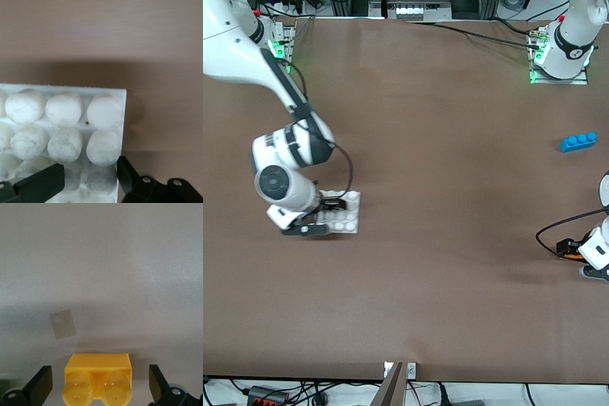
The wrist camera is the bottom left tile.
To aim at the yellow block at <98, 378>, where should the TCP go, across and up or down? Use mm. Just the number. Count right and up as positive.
[-2, -3]
